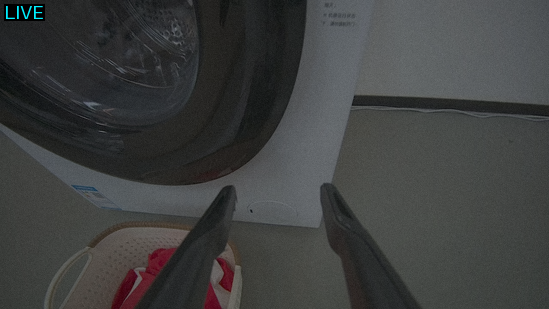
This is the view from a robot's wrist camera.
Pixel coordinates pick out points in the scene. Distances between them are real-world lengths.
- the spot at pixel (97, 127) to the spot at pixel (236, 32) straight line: 12 inches.
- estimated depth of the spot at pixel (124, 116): 12 inches.
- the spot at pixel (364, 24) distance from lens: 7 inches.
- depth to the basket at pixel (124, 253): 16 inches.
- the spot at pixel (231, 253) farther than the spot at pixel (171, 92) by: 4 inches.
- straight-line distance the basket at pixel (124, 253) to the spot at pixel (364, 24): 22 inches.
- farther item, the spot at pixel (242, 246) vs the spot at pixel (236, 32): The spot at pixel (242, 246).
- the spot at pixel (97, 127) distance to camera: 12 inches.
